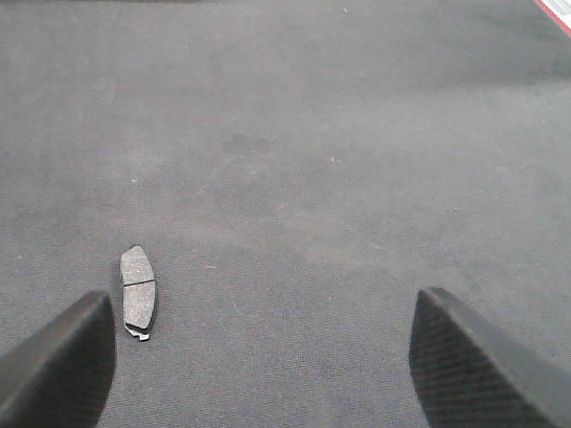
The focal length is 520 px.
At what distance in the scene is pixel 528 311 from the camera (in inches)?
24.49

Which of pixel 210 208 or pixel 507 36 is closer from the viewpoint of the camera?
pixel 210 208

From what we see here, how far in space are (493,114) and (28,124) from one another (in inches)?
27.77

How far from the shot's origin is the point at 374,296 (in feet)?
1.975

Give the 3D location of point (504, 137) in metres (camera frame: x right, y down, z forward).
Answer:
(0.341, -0.120, 0.818)

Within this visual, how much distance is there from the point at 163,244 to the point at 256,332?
5.96 inches

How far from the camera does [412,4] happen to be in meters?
1.049

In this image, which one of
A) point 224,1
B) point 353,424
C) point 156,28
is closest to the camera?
point 353,424

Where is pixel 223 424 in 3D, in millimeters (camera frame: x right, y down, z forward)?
(-58, 196, 490)

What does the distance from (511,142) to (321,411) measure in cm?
53.0

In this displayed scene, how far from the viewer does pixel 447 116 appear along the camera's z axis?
2.728 feet

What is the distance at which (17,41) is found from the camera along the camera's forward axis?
791 mm

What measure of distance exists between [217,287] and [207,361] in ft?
0.280

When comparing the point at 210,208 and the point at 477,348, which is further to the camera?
the point at 210,208

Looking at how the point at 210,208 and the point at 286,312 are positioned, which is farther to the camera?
the point at 210,208

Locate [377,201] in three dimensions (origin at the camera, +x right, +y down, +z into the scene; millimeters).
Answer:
(122, -17, 694)

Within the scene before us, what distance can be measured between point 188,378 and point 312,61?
0.574 metres

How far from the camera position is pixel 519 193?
2.441 ft

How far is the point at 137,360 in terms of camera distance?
20.19 inches

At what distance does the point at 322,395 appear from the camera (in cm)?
52.3

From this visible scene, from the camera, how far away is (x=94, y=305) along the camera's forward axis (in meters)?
0.107

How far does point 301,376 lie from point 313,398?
0.024m

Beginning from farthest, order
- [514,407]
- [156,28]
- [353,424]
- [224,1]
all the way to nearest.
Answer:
[224,1]
[156,28]
[353,424]
[514,407]
